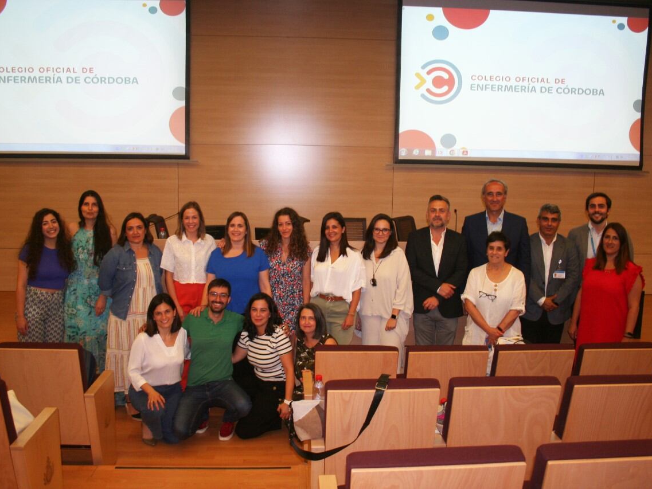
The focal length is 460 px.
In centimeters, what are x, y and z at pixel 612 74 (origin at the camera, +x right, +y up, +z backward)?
(373, 222, -602)

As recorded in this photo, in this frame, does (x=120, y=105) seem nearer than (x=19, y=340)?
No

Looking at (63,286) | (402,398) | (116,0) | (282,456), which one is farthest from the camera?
(116,0)

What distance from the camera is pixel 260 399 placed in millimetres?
3030

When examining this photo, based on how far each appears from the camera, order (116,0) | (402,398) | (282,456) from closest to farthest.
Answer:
(402,398)
(282,456)
(116,0)

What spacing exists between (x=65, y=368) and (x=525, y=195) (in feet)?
19.3

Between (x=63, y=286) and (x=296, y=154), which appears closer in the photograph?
(x=63, y=286)

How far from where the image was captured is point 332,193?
6250 millimetres

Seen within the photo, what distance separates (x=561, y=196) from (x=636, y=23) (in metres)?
2.39

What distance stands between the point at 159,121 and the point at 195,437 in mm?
4223

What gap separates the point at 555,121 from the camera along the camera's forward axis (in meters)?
6.01

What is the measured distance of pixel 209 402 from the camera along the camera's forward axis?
302cm

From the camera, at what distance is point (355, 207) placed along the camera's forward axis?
248 inches

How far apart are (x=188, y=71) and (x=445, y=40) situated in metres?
3.27

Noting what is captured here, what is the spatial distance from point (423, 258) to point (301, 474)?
67.0 inches

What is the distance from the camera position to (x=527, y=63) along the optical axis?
592 cm

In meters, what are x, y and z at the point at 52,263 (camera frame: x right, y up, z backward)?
(-1.89, -0.13, -3.19)

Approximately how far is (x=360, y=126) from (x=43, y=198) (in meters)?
4.26

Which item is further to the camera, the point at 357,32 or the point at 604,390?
the point at 357,32

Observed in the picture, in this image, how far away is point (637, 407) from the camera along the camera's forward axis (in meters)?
1.81

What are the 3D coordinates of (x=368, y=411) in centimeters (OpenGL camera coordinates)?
(15, -60, -165)

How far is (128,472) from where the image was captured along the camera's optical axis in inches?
90.9

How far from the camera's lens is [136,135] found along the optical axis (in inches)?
232
